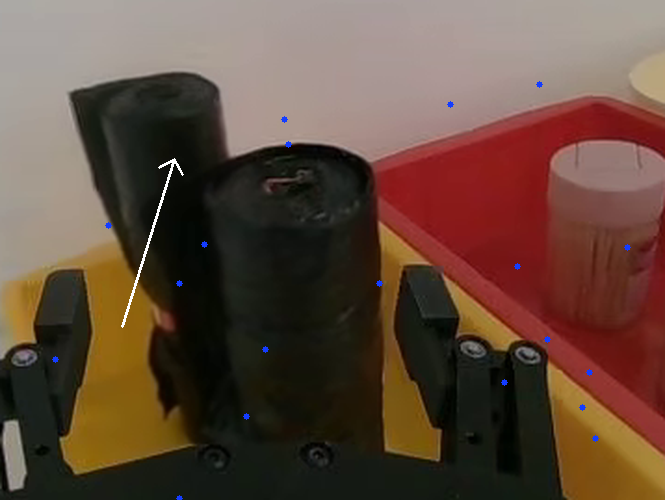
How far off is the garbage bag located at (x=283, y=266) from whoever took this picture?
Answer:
20.6 cm
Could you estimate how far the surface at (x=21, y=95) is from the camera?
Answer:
39.7 cm
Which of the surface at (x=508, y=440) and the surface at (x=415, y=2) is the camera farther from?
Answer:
the surface at (x=415, y=2)
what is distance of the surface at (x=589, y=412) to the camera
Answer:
27.1 cm
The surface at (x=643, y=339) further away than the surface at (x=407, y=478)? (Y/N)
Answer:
Y
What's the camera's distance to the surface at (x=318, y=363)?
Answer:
23.0 cm
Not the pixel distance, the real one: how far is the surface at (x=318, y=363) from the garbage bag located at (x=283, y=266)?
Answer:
3.9 cm
